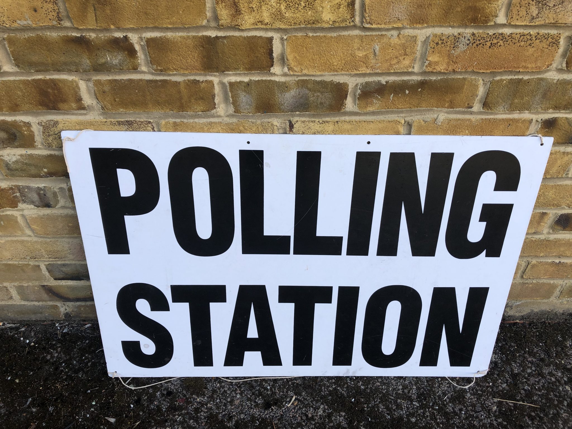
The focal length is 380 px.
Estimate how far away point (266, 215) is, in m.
0.720
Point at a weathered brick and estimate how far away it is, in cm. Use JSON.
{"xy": [491, 51], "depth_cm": 62.9}
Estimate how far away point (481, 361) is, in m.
0.826
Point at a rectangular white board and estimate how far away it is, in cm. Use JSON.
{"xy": [302, 250], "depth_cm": 74.5}
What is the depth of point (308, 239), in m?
0.736
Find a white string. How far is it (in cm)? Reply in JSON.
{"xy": [175, 378], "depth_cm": 83.4}
